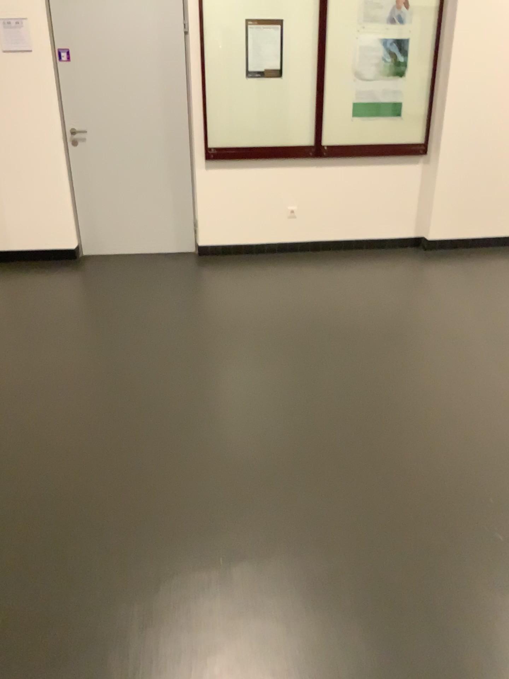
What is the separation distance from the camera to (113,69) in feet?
14.3

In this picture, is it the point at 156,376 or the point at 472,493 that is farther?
the point at 156,376

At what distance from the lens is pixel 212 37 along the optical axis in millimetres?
4234

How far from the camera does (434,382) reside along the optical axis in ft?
9.25

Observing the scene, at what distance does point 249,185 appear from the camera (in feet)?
15.6

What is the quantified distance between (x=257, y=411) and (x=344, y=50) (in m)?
3.16

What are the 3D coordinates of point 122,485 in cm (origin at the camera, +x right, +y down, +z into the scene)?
(-49, 58, 213)

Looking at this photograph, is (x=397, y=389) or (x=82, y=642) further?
(x=397, y=389)

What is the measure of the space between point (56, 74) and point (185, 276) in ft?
5.89

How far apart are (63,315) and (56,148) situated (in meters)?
1.60

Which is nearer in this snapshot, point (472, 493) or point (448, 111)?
point (472, 493)

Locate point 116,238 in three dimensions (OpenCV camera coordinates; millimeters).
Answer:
(-1179, -804, 4898)

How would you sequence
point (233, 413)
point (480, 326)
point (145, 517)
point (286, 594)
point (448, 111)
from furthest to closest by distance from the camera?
point (448, 111) > point (480, 326) > point (233, 413) > point (145, 517) > point (286, 594)

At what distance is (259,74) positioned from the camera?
14.4ft

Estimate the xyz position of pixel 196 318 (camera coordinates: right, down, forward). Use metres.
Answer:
(-0.36, -0.09, 3.57)

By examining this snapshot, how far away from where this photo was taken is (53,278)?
170 inches

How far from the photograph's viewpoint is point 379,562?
5.86 ft

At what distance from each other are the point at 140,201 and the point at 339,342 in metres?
2.43

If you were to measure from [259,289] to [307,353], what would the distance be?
3.38ft

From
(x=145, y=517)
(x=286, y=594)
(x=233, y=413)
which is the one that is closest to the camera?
(x=286, y=594)

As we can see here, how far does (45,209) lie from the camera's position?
465 centimetres

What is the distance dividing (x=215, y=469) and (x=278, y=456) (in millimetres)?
264

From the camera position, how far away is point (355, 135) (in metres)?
4.64
